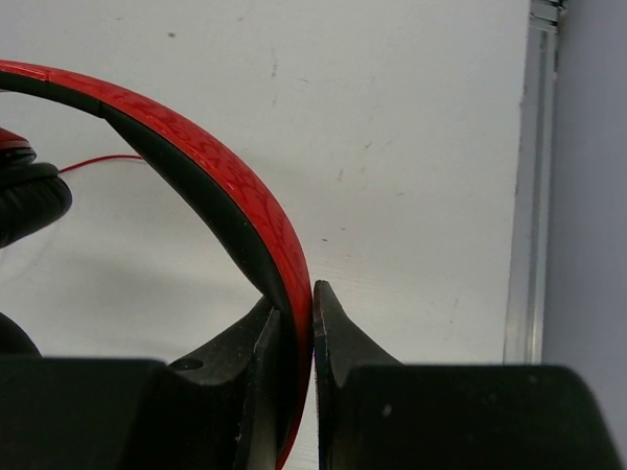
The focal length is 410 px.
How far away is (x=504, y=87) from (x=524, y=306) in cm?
24.5

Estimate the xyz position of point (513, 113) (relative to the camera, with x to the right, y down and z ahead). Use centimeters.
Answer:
(22.4, -13.6, 45.4)

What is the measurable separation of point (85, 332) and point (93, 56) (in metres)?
0.272

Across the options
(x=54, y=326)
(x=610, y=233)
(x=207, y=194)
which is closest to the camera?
(x=207, y=194)

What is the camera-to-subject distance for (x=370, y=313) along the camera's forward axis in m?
0.384

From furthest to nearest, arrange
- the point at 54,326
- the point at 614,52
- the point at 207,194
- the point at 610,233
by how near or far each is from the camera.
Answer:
the point at 614,52
the point at 610,233
the point at 54,326
the point at 207,194

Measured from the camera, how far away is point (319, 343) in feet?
0.300

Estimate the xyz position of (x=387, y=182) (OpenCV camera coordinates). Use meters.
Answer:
(0.075, -0.054, 0.418)

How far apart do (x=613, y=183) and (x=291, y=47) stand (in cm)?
35.2

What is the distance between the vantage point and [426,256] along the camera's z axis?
15.88 inches

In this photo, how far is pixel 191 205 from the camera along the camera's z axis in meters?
0.111

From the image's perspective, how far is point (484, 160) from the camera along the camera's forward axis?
43.6 cm

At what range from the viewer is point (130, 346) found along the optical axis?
355 mm

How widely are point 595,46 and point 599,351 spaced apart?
33.5cm

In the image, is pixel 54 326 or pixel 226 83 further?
pixel 226 83

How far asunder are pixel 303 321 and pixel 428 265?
12.15 inches

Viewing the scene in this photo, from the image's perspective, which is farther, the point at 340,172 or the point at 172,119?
the point at 340,172

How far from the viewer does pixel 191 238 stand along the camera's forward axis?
38.3cm

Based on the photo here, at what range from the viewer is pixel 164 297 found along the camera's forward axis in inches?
14.49

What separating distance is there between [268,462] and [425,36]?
484 mm

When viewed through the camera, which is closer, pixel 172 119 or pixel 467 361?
pixel 172 119

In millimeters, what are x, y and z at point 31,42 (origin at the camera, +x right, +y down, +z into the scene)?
(-280, -192, 411)

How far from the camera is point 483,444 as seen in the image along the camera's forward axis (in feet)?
0.098
